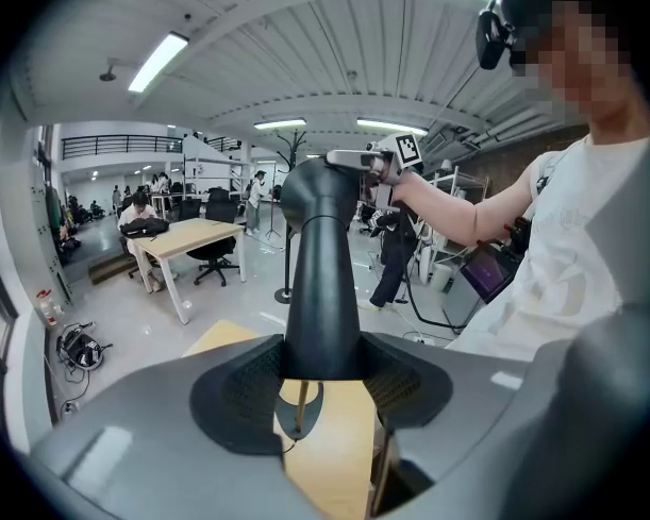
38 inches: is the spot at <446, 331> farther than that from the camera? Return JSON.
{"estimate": true}
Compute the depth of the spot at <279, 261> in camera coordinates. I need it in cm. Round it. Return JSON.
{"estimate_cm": 271}
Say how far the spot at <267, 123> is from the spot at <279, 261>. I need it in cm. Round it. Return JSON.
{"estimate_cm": 284}
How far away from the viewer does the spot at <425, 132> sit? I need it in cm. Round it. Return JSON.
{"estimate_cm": 199}
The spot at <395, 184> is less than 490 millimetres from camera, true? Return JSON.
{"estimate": true}
